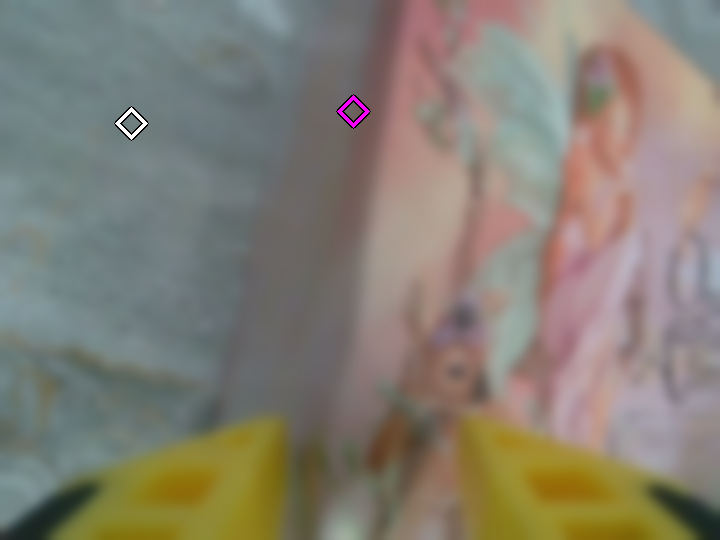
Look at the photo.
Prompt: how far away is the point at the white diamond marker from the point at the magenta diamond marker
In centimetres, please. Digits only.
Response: 8.4

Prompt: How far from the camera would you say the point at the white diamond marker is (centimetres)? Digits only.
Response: 14.4

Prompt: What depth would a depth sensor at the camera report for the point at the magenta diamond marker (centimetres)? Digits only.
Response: 10.1

